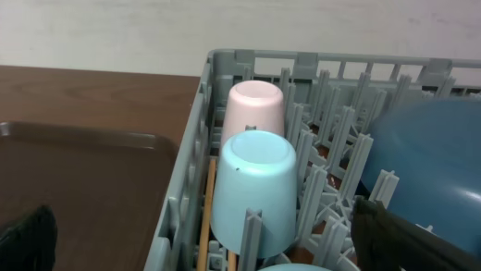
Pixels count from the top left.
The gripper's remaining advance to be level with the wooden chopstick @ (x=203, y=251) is 110 millimeters.
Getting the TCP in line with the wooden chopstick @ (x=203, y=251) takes 4 millimeters right and 134 millimeters down.
